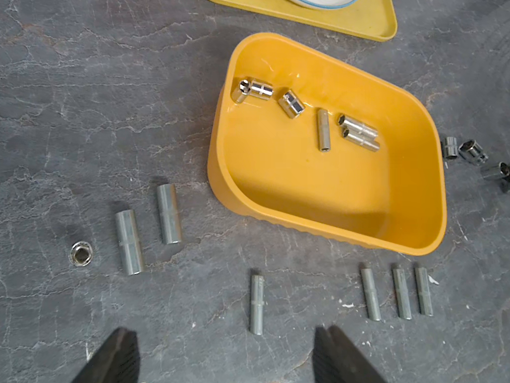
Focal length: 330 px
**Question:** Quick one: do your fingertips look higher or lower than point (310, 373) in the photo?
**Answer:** higher

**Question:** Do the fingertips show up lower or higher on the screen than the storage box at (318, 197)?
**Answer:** lower

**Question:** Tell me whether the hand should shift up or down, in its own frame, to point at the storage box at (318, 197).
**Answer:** down

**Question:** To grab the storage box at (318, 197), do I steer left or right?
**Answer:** right

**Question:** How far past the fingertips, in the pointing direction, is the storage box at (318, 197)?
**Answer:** 23.4 cm

